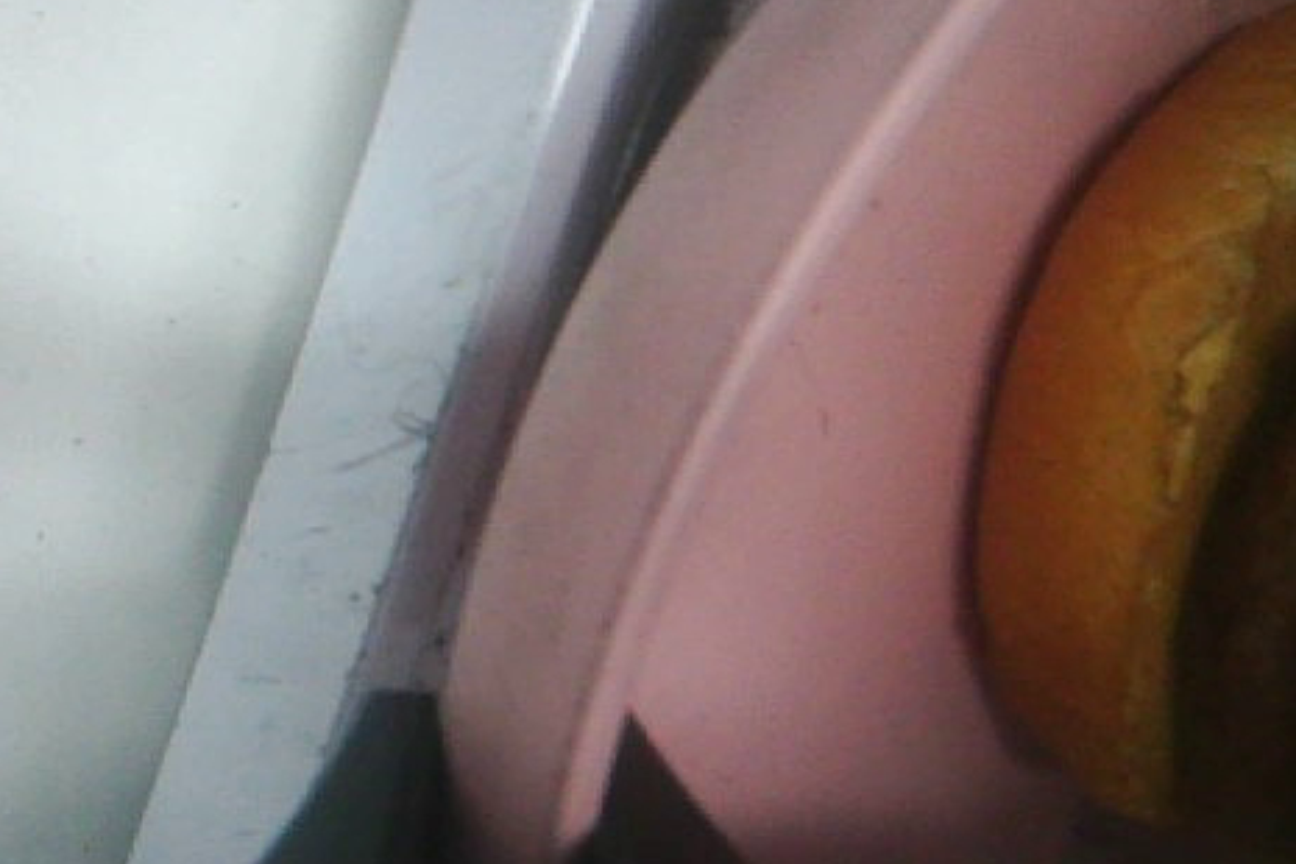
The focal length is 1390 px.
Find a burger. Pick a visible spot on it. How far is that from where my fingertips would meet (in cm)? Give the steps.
Where the fingertips would meet: pixel (484, 787), depth ~ 12.0 cm
Burger: pixel (1152, 452), depth ~ 11.7 cm
Forward = object depth - fingertip depth = 11.7 - 12.0 = -0.3 cm
Right of the fingertips ~ 5.6 cm
Down from the fingertips ~ -2.9 cm
Distance = sqrt(forward**2 + right**2 + down**2) = sqrt((-0.3)**2 + 5.6**2 + (-2.9)**2) = 6.3 cm
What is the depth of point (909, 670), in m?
0.13
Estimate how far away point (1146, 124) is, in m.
0.12
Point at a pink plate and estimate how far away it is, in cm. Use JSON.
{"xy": [818, 511], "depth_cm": 11.5}
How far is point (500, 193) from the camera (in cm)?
13.9
